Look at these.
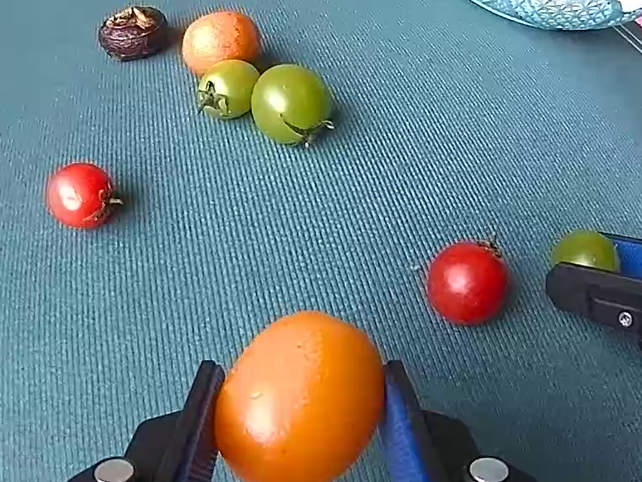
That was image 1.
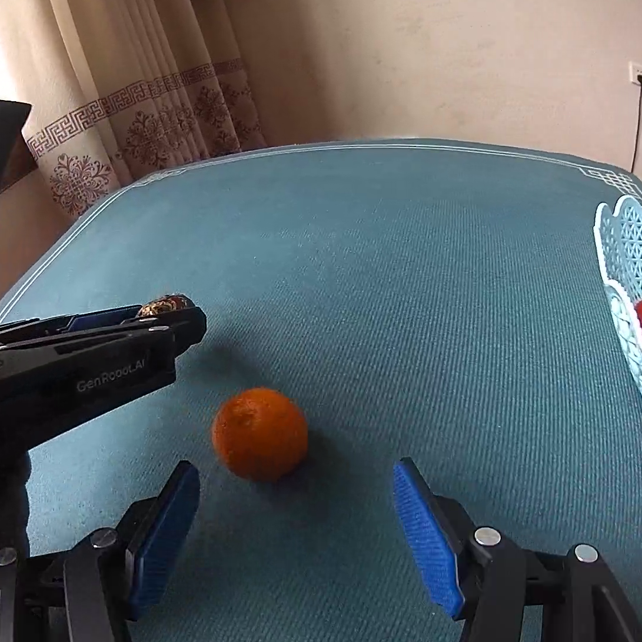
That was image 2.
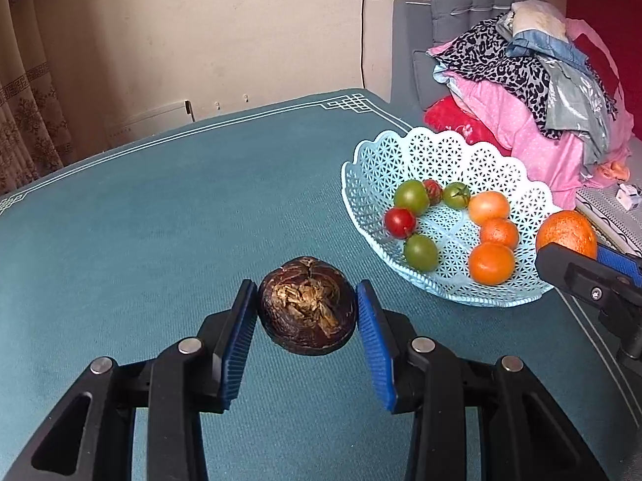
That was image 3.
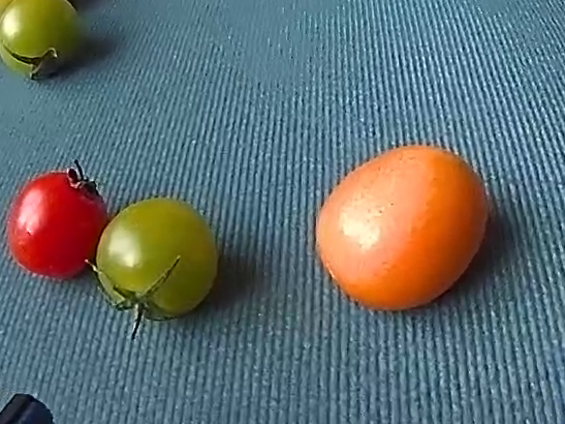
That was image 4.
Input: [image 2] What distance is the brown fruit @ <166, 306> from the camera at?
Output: The brown fruit @ <166, 306> sits about 173 mm away.
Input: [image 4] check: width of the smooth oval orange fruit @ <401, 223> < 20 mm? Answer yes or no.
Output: no
